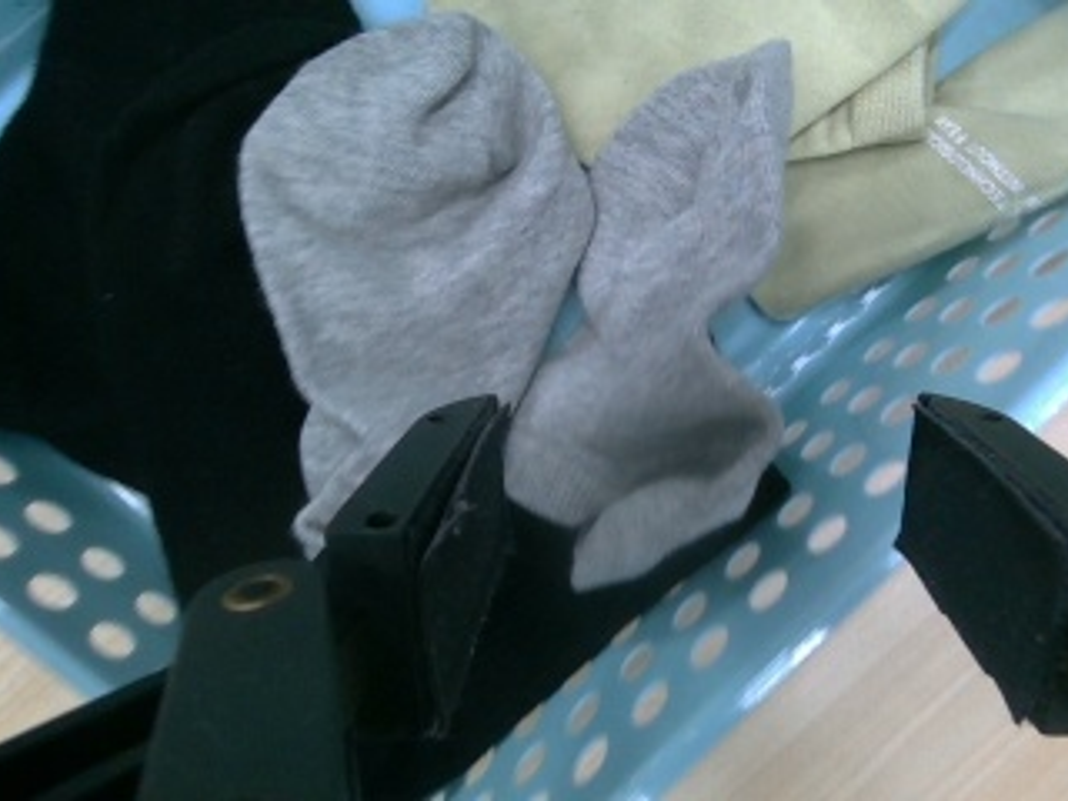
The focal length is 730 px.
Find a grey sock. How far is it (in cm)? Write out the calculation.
Pixel: (418, 198)
Opposite edges: (268, 301), (581, 247)
Apparent size = √((581 − 268)² + (301 − 247)²) = 318 px
Real size ≈ 6.7 cm
Distance = focal length × real size ÷ apparent size = 730 × 6.7 ÷ 318 = 15.4 cm
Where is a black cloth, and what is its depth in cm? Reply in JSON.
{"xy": [105, 342], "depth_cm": 15.8}
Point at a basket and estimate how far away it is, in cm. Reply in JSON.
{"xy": [992, 328], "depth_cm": 14.6}
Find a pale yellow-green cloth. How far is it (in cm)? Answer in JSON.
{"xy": [886, 205], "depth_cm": 17.6}
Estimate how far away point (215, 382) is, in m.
0.165
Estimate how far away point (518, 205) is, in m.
0.160
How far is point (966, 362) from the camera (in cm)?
14.4
